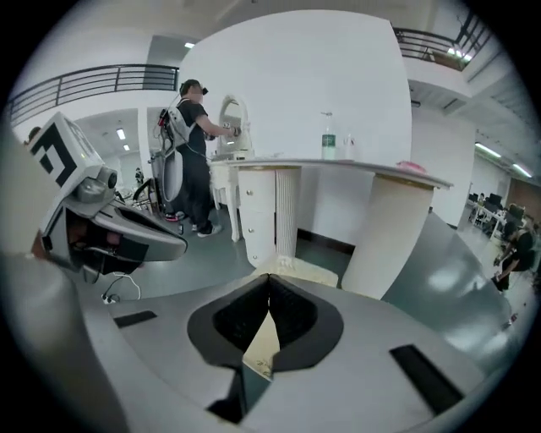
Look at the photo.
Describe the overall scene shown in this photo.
A wide fisheye view shows a bright indoor space with white walls, a grey floor and black railings on an upper level. A person in dark clothes with a pack on their back stands by white furniture, and other people can be seen at the right. Dark gripper jaws and a grey device fill the foreground.
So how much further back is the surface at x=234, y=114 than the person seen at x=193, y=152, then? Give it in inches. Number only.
11.4
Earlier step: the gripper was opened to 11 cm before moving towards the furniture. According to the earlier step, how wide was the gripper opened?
The gripper was opened to 11 cm.
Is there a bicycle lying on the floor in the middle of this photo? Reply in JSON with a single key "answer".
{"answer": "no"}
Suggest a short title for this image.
Gripper's view of a bright workspace
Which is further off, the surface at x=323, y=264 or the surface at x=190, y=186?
surface at x=190, y=186
